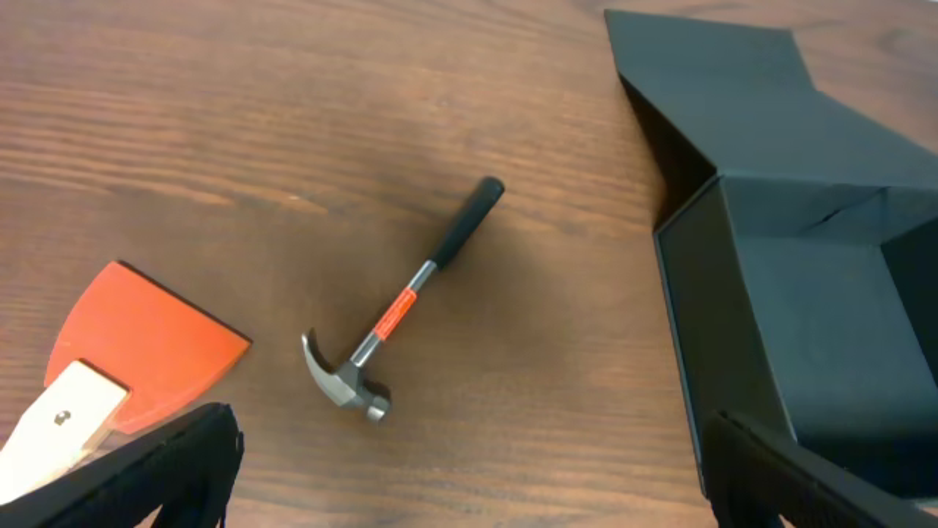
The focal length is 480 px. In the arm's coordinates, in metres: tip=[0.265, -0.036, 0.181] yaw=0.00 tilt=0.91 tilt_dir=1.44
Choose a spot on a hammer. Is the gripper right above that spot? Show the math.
Hammer: at (411, 299)
Spot straight below the gripper: (414, 468)
Offset right in the image ≈ -0.009 m
Offset up in the image ≈ 0.095 m
Image right, in the arm's axes = (cos(yaw), sin(yaw)) = (cos(0.00), sin(0.00)) = (1.000, 0.000)
Image up, in the arm's axes = (-sin(yaw), cos(yaw)) = (0.000, 1.000)
Move = offset right × image right + offset up × image up = -0.009 × (1.000, 0.000) + 0.095 × (0.000, 1.000) = (-0.009, 0.095) m
Target = tip + move = (0.265, -0.036) + (-0.009, 0.095) = (0.256, 0.059) m
Distance to move = √((-0.009)² + 0.095²) = 0.095 m
Lined up (within 0.02 m)? 0.095 ≥ 0.02, so no
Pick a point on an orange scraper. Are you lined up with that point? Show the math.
Orange scraper: at (139, 338)
Spot straight below the gripper: (414, 468)
Offset right in the image ≈ -0.158 m
Offset up in the image ≈ 0.064 m
Image right, in the arm's axes = (cos(yaw), sin(yaw)) = (cos(0.00), sin(0.00)) = (1.000, 0.000)
Image up, in the arm's axes = (-sin(yaw), cos(yaw)) = (0.000, 1.000)
Move = offset right × image right + offset up × image up = -0.158 × (1.000, 0.000) + 0.064 × (0.000, 1.000) = (-0.158, 0.064) m
Target = tip + move = (0.265, -0.036) + (-0.158, 0.064) = (0.107, 0.028) m
Distance to move = √((-0.158)² + 0.064²) = 0.170 m
Lined up (within 0.02 m)? 0.170 ≥ 0.02, so no
